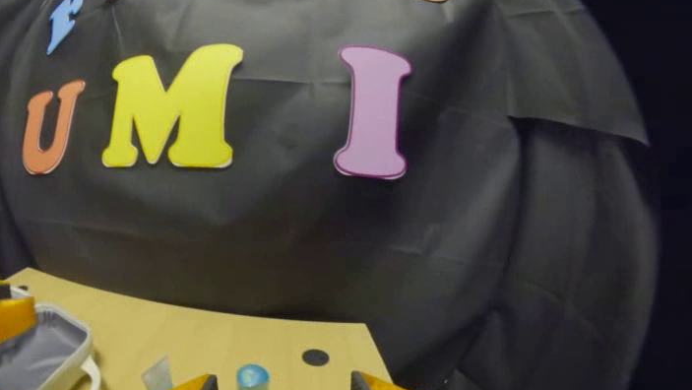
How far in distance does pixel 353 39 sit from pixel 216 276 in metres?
0.741

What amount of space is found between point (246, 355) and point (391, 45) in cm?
86.9

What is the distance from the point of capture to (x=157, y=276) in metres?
0.696

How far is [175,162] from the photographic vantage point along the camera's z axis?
2.215 feet

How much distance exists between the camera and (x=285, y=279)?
738mm

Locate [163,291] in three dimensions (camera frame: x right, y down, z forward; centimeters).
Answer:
(-46.6, 26.6, 70.2)

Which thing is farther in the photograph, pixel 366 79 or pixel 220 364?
pixel 366 79

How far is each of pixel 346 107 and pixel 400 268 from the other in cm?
44.8

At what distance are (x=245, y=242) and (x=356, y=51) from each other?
1.911 feet

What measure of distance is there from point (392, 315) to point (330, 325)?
17.1 cm

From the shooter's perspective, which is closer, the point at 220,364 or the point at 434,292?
the point at 220,364

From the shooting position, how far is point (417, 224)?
0.778 meters

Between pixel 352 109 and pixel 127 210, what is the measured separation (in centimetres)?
60.6

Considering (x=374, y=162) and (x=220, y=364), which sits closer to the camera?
(x=220, y=364)

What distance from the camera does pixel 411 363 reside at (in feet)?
2.747

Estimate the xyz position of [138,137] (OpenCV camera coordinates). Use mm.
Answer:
(-488, -190, 669)

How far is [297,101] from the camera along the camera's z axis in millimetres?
699

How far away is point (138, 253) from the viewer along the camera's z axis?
0.684 m

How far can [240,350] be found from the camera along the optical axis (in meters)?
0.569

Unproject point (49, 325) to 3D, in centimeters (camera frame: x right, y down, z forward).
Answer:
(-60.1, 27.0, 39.8)

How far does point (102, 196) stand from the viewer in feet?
2.184
